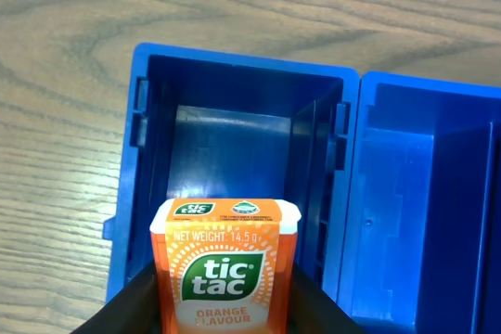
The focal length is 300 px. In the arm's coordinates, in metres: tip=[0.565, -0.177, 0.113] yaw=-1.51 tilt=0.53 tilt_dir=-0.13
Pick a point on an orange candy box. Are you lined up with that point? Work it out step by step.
Orange candy box: at (224, 269)
Going straight down, the gripper lands at: (218, 279)
Offset right in the image ≈ 0.001 m
Offset up in the image ≈ 0.009 m
Image right, in the arm's axes = (cos(yaw), sin(yaw)) = (cos(-1.51), sin(-1.51)) = (0.061, -0.998)
Image up, in the arm's axes = (-sin(yaw), cos(yaw)) = (0.998, 0.061)
Move = offset right · image right + offset up · image up = 0.001 · (0.061, -0.998) + 0.009 · (0.998, 0.061) = (0.009, 0.000) m
New position = tip + move = (0.565, -0.177) + (0.009, 0.000) = (0.574, -0.177) m
Distance to move = √(0.009² + 0.000²) = 0.009 m
Lined up (within 0.02 m)? 0.009 < 0.02, so yes
